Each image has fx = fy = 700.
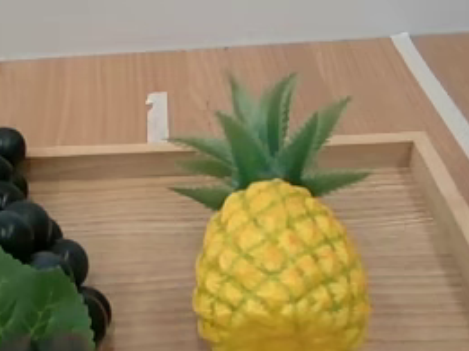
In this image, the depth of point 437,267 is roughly 30.1 centimetres.
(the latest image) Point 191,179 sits 34.6 centimetres from the camera.
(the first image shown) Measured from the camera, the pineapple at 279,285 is 21.5 centimetres away.
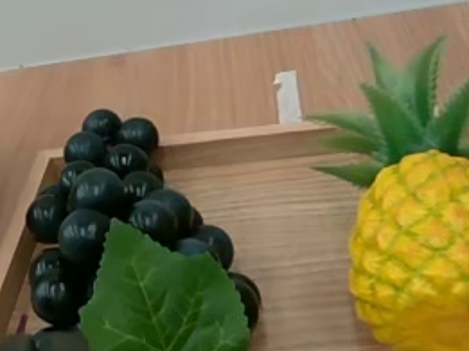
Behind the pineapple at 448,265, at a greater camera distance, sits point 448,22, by 24.4 centimetres.
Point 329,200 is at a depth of 31.9 centimetres.
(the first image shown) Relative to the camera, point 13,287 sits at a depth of 21.8 centimetres.
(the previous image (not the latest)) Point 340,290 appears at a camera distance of 22.1 centimetres.
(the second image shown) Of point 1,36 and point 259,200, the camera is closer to point 259,200.
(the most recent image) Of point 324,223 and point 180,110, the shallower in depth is point 324,223.
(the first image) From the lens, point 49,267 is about 23.9 centimetres away.
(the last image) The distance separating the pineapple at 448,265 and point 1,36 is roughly 37.6 centimetres.
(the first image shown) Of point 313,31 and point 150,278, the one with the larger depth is point 313,31.
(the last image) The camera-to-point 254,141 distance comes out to 34.3 centimetres.
